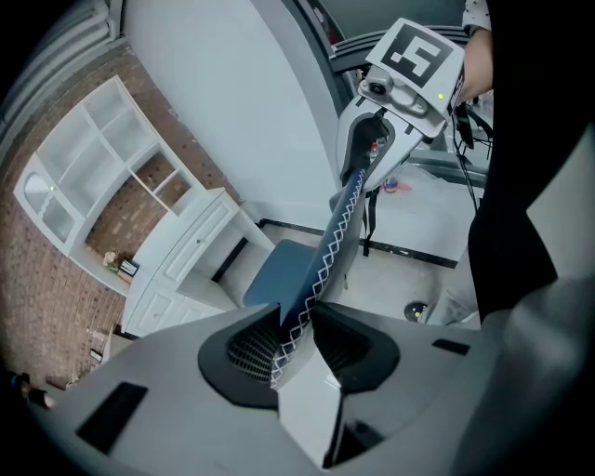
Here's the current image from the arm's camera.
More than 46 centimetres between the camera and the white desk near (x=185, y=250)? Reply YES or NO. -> YES.
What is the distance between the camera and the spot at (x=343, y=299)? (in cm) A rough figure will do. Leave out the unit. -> 84
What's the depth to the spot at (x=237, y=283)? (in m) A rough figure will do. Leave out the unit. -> 1.33
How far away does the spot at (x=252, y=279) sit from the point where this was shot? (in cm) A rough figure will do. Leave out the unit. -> 129
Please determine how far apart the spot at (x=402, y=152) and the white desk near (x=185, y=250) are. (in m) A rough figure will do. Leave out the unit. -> 0.88
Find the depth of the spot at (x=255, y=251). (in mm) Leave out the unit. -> 1502
